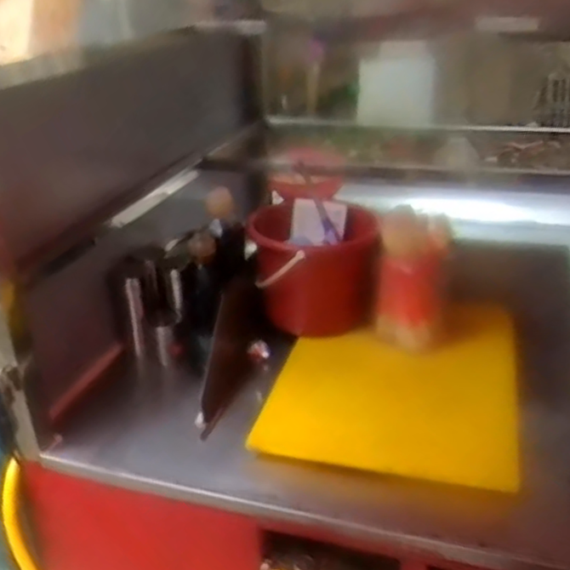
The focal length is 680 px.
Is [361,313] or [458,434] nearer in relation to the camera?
[458,434]

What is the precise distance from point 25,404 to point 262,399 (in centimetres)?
38.4

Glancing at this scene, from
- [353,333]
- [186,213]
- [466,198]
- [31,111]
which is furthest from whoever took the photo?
[466,198]

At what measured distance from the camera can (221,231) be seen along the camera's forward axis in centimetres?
106.0

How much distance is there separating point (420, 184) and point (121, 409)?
116.7cm

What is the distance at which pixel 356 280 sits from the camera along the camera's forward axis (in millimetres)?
1108

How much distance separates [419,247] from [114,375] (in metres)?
0.576

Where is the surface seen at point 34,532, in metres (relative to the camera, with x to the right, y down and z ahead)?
(-0.370, 0.367, 0.973)

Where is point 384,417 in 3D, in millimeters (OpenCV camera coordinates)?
(150, 199, 1015)

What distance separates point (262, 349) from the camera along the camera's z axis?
1147 millimetres

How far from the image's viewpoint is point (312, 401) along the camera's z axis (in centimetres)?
104.6

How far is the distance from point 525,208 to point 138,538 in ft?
4.699

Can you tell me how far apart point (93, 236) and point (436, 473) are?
0.742 metres

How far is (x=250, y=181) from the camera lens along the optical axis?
1.734 metres

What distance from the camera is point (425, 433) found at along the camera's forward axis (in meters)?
0.995

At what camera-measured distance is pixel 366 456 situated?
1017mm

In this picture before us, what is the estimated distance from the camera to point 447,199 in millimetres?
2035

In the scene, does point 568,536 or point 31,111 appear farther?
point 31,111

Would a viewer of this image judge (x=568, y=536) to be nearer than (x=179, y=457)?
Yes

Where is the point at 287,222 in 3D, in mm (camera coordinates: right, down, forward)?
(3, -107, 1173)

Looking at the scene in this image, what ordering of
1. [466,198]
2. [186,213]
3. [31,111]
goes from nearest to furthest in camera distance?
[31,111] < [186,213] < [466,198]

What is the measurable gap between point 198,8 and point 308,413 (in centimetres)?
98.9

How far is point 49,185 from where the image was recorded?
130.0 cm
